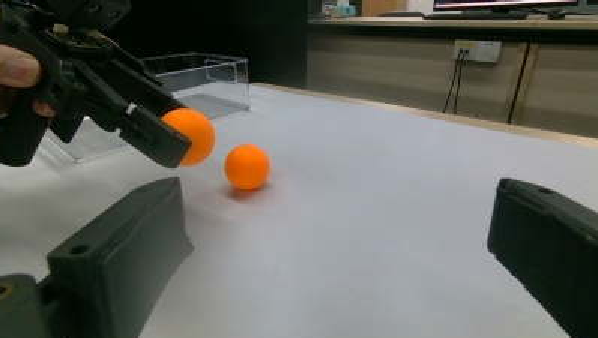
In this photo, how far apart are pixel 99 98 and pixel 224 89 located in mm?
285

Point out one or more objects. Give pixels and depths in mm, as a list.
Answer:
- held ball (190,137): 218 mm

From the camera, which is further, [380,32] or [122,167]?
[380,32]

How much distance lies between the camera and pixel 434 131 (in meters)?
0.402

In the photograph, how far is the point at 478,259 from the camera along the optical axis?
0.206 meters

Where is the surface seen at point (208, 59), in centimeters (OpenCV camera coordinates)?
(-14.8, -17.9, 53.4)

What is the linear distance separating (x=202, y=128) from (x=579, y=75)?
1.477m

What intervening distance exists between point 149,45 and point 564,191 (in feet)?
2.832

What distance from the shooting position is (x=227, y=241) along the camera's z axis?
234mm

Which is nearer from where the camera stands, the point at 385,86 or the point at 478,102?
the point at 478,102

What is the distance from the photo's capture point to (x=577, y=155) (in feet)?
1.071

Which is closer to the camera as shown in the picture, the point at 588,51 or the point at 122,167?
the point at 122,167

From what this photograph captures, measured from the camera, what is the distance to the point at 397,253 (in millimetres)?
215

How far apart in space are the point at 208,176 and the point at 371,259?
0.185 m

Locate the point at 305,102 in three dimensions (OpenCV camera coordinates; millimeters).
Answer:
(12, -109, 537)

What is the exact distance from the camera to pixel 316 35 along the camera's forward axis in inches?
73.53

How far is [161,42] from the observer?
82.5 centimetres

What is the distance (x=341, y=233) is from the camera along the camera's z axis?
236mm
